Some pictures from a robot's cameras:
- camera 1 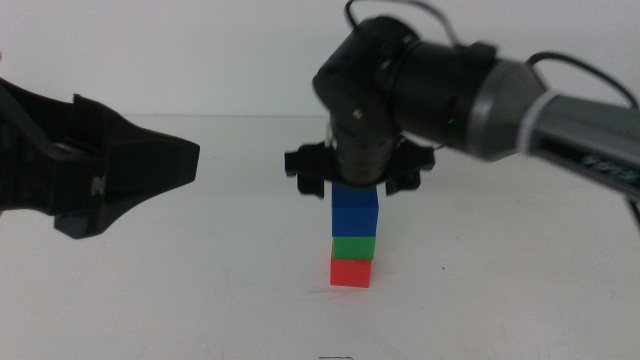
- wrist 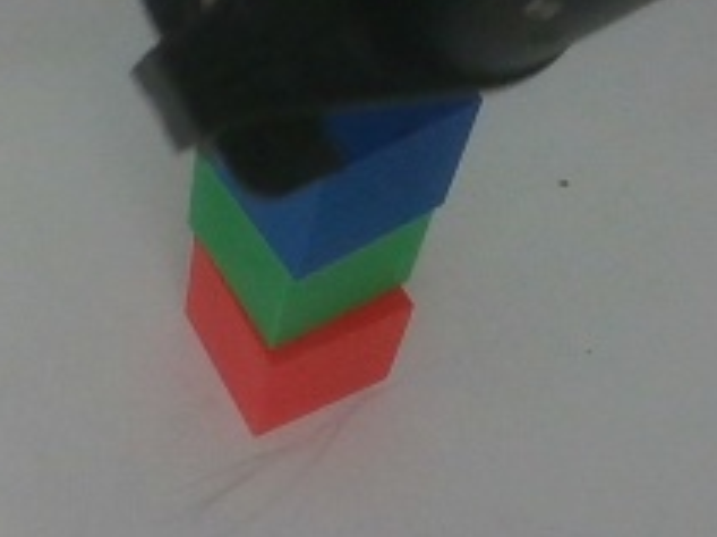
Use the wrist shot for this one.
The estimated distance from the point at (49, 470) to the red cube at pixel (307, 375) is 88 mm.
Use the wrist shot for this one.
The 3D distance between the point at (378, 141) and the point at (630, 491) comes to 192 mm.
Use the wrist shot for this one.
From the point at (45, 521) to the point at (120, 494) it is 24 mm.
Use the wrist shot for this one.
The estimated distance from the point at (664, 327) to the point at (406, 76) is 260 mm.
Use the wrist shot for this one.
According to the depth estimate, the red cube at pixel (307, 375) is 483 mm from the camera.
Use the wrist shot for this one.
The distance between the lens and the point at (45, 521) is 481 mm.
